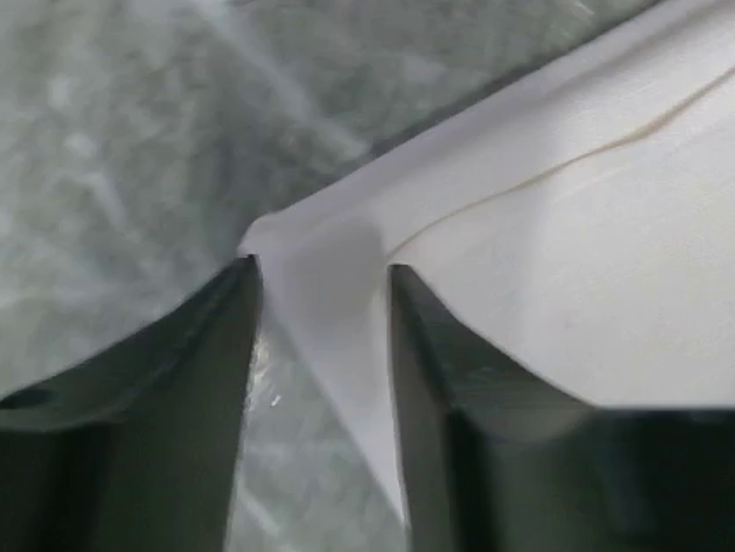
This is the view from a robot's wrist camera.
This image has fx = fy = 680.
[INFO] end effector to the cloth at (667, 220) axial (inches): 1.2
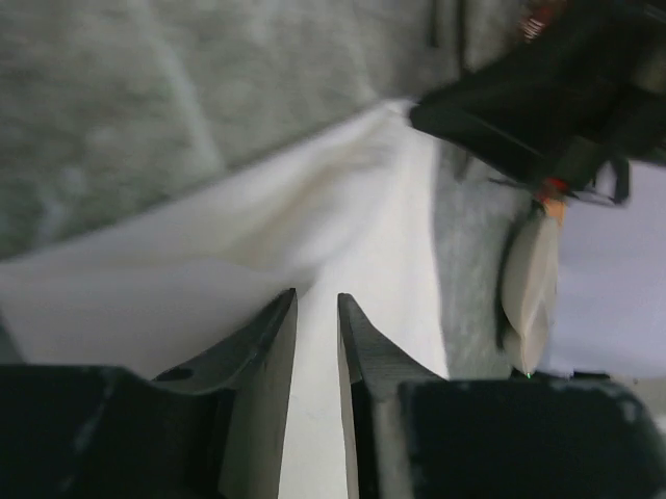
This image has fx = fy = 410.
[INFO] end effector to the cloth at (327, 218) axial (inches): 2.5
